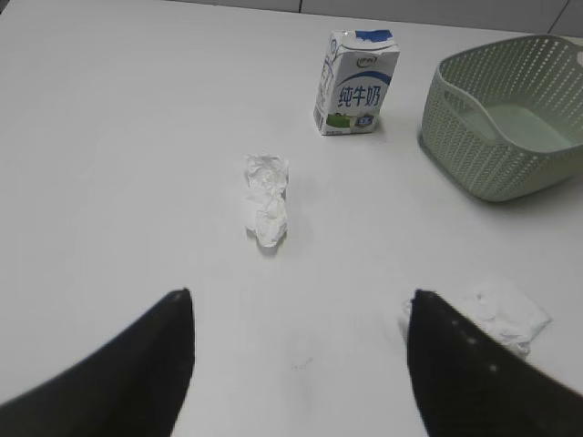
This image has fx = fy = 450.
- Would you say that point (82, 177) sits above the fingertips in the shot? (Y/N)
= Y.
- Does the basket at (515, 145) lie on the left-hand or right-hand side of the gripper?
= right
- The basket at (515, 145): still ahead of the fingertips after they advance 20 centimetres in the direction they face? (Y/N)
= Y.
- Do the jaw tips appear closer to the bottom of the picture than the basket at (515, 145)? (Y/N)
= Y.
